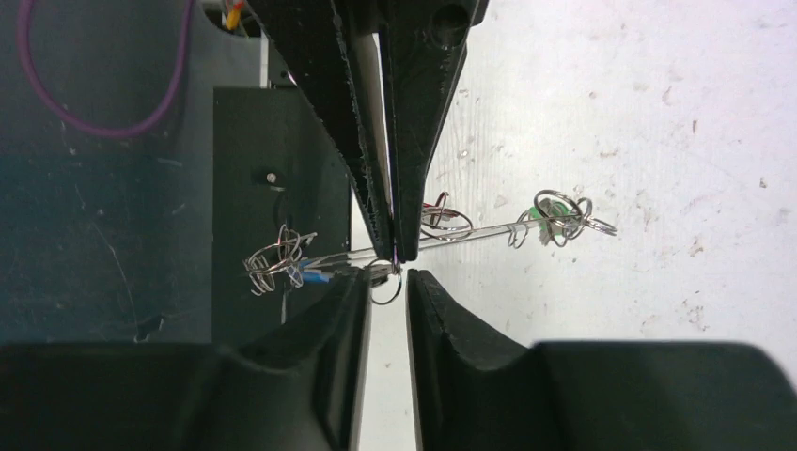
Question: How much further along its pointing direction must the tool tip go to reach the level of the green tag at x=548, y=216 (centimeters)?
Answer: about 18.5 cm

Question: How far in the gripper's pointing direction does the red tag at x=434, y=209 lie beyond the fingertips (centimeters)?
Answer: about 18.7 cm

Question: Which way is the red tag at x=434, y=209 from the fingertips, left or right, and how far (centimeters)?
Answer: 4.2 cm right

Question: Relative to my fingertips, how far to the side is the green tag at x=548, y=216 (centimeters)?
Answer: 15.5 cm right

